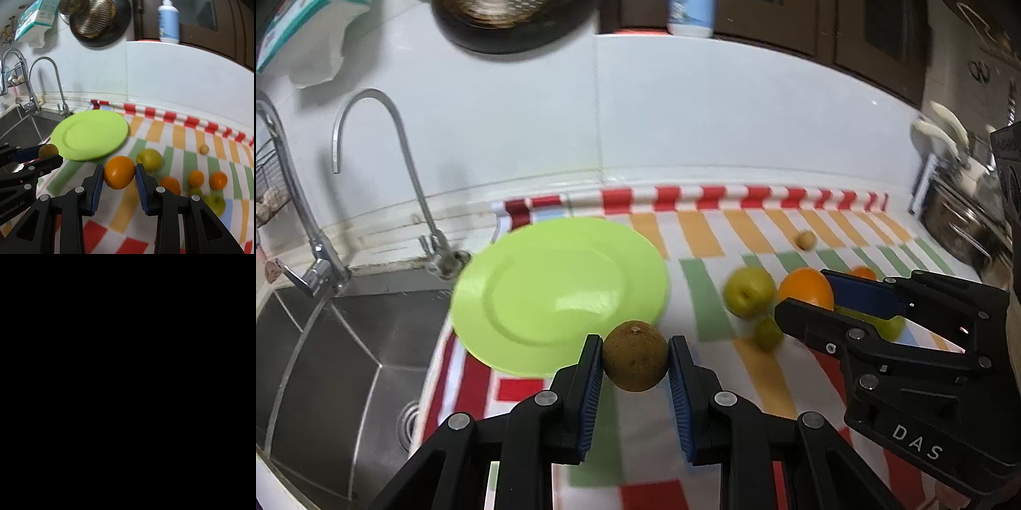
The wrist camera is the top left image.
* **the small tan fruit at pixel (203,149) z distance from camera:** 25.9 cm
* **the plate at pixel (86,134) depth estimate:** 32.6 cm
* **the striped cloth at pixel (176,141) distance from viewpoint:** 31.1 cm
